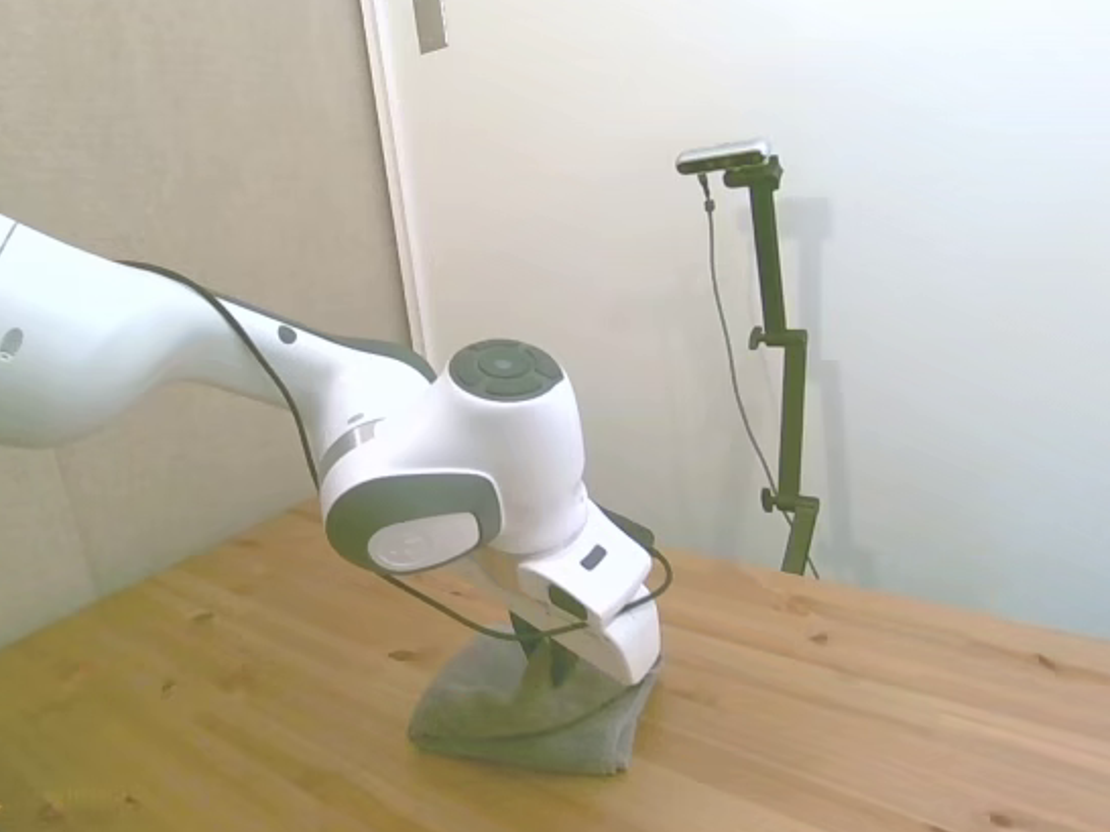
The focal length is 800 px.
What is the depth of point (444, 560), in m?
0.503
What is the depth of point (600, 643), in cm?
57.5
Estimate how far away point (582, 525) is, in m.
0.550
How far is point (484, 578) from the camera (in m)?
0.650
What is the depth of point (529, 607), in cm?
62.2
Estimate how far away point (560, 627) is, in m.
0.605
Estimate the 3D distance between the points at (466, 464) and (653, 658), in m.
0.219
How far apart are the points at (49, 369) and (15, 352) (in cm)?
1.6
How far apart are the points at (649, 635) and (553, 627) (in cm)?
8.0
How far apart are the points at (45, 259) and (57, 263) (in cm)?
0.6
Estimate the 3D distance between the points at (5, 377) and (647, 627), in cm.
42.3
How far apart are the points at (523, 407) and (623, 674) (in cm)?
23.3
